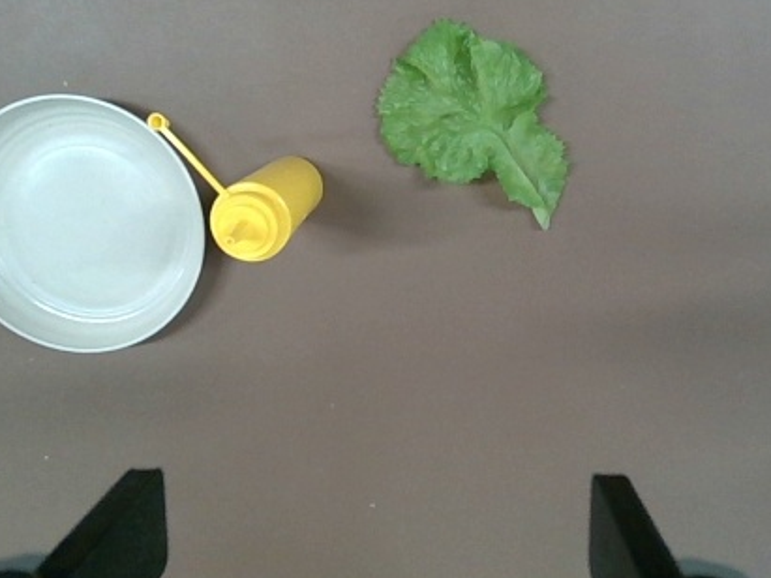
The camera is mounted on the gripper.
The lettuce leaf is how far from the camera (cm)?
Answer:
53.3 centimetres
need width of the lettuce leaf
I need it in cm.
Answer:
14.3 centimetres
